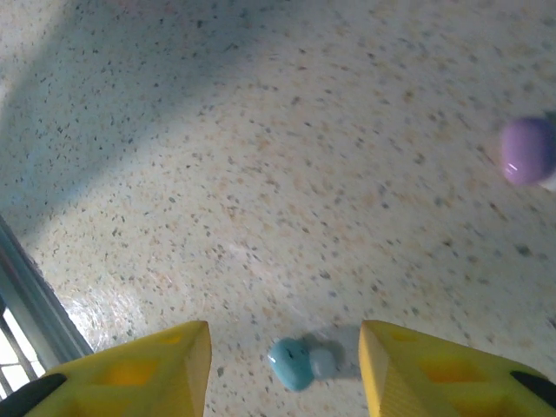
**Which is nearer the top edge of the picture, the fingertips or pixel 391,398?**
the fingertips

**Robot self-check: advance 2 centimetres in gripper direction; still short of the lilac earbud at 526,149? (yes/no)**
yes

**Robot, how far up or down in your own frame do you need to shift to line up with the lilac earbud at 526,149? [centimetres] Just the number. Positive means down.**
-4

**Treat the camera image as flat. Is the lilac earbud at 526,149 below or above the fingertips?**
above

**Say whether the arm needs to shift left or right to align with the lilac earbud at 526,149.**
right

